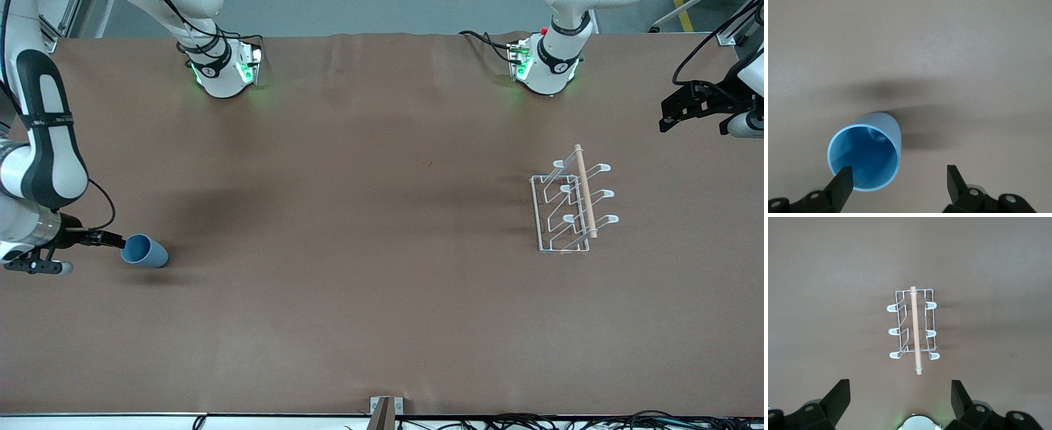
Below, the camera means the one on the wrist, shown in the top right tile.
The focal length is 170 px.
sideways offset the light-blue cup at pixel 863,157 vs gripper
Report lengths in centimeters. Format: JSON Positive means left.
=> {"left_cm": 5.6}
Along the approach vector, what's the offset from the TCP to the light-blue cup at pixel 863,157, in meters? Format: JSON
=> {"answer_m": 0.082}
